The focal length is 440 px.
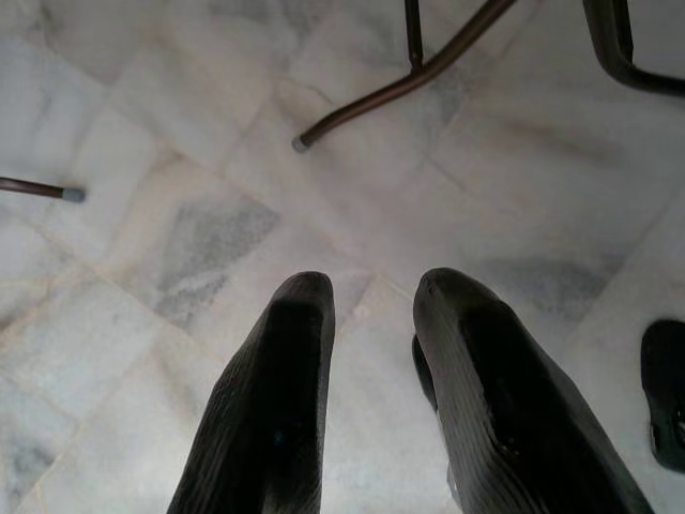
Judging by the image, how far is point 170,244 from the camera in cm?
73.0

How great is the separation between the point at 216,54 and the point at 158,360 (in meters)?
0.552

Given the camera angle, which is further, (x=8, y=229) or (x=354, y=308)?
(x=8, y=229)

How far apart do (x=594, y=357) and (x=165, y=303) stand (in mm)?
659

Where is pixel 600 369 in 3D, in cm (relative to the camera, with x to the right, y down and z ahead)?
(35.3, 16.0, 60.1)

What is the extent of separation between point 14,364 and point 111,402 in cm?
20.4

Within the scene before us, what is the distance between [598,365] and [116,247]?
2.562ft

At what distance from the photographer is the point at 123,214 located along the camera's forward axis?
759 millimetres

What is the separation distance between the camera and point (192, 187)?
29.09 inches

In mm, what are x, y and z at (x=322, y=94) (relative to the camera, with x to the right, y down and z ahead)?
(-39, -263, 717)

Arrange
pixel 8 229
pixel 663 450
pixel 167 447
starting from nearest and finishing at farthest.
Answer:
pixel 663 450 < pixel 167 447 < pixel 8 229

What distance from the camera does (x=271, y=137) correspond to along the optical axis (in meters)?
0.724

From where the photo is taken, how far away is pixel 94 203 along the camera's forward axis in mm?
776

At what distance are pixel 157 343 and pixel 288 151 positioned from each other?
0.381m

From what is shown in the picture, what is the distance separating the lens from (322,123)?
0.675 metres

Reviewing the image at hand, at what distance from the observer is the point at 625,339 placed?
1.970 feet

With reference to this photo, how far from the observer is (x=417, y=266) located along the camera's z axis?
2.154 ft

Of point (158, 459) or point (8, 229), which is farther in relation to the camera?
point (8, 229)

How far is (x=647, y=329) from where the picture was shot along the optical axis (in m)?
0.599

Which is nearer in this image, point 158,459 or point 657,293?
point 657,293

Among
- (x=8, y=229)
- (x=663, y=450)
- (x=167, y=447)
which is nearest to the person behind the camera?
(x=663, y=450)

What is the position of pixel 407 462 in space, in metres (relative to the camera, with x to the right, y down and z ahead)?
(0.087, 0.298, 0.626)

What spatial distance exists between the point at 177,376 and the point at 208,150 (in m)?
0.380
